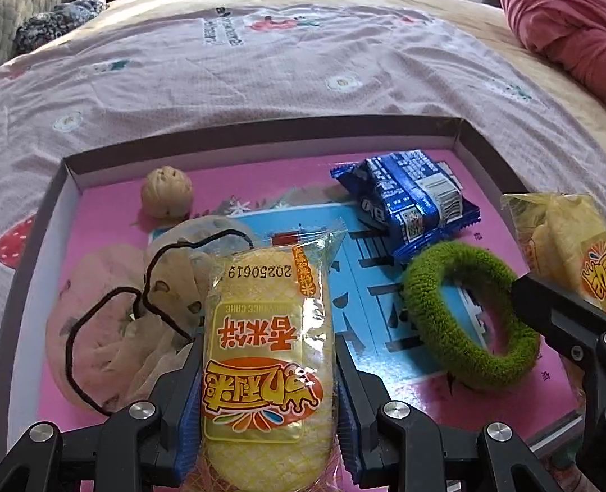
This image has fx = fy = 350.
Figure out whether pixel column 551, row 234 or pixel column 431, row 258 is nearer the camera. Return JSON.
Answer:
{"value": "pixel column 551, row 234"}
Give me the range from the camera to pixel column 458, row 473. Use centimetres. No need to be exact. Return JSON.
Answer:
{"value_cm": 6}
Which has the larger distance to the camera, pixel column 287, row 431 or pixel column 313, row 261? Return JSON.
Answer:
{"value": "pixel column 313, row 261"}
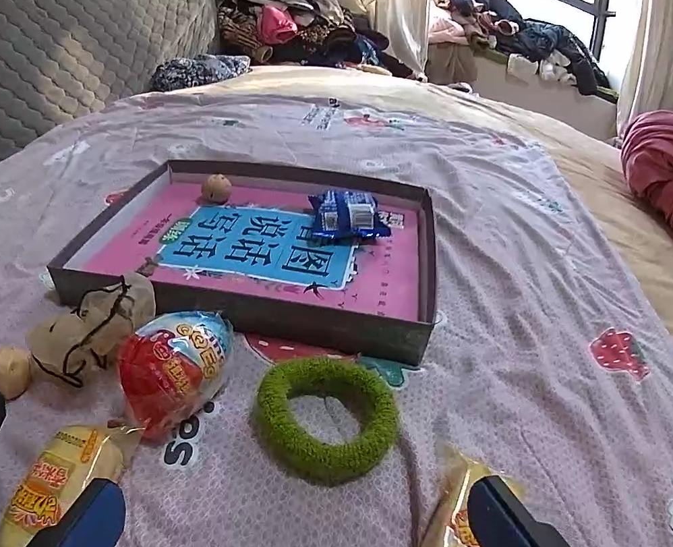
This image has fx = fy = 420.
Figure out whether pixel column 615, row 236 or pixel column 34, row 494 is nearer the camera. Return JSON.
Answer:
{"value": "pixel column 34, row 494"}
Give me the range from the camera to pixel column 212, row 392. Use centimetres. No need to be exact. Return JSON.
Answer:
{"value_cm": 21}
Which has the larger distance to the camera, pixel column 466, row 435 or pixel column 71, row 289? Return JSON.
Answer:
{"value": "pixel column 71, row 289"}
